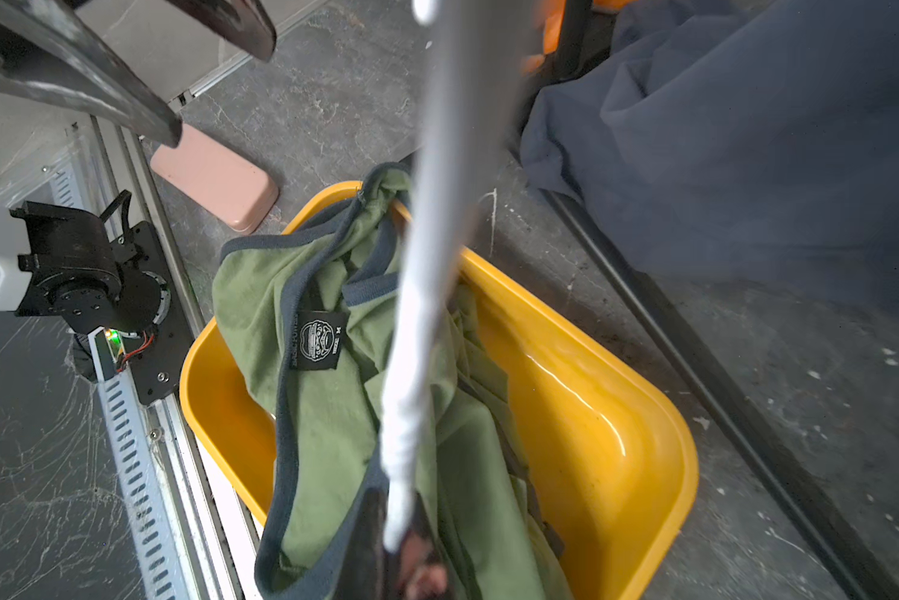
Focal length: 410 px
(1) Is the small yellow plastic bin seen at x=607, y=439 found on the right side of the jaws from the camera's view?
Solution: Yes
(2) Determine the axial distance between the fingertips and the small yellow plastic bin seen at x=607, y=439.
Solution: The small yellow plastic bin seen at x=607, y=439 is 175 millimetres ahead.
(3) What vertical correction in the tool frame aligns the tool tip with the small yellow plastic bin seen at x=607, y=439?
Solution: The gripper's vertical error to the small yellow plastic bin seen at x=607, y=439, expressed in its own frame, is 166 millimetres down.
